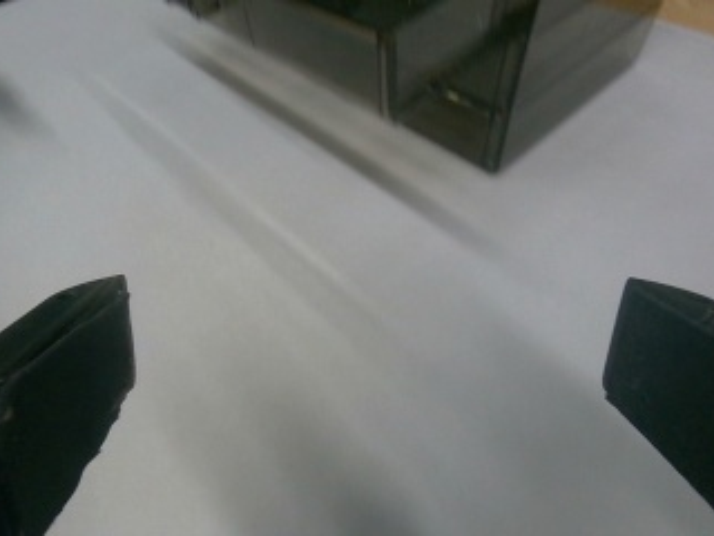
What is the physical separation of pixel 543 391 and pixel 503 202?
9.3 cm

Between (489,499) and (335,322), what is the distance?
0.081 metres

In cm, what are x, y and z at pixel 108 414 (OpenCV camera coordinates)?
(-4.0, 2.4, 7.5)

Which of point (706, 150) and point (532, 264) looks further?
point (706, 150)

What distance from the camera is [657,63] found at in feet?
0.961

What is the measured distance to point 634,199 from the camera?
22.9 cm

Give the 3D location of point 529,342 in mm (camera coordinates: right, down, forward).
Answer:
(64, 28, 187)

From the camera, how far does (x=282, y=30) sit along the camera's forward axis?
0.175 metres

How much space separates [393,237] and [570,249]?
7.4cm

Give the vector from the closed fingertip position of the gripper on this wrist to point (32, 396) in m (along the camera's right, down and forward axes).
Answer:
(-0.041, 0.010, -0.055)

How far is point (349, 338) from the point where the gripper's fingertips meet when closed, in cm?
8.1

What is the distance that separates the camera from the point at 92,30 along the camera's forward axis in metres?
0.359

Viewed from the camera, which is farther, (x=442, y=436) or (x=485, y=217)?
(x=485, y=217)

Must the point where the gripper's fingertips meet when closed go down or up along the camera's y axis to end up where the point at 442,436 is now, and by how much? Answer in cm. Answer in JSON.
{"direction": "down", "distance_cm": 5.1}

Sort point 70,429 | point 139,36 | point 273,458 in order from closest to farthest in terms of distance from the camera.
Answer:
point 70,429 < point 273,458 < point 139,36

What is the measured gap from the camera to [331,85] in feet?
0.570

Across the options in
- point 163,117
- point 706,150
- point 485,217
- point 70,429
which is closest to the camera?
point 70,429

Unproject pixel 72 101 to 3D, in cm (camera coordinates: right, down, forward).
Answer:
(-18.6, -10.9, 30.1)

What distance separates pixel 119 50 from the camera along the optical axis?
1.109 feet

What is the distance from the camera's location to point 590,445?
16.3 cm

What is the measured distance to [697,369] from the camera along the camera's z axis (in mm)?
75

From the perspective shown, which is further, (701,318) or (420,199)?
(420,199)

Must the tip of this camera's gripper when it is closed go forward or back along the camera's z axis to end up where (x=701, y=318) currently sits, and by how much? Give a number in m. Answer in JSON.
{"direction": "back", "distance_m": 0.038}

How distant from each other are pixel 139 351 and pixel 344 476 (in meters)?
0.096

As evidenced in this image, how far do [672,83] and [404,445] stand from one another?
0.254 meters

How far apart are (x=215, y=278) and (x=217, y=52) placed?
0.198 metres

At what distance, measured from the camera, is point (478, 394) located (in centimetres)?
17.5
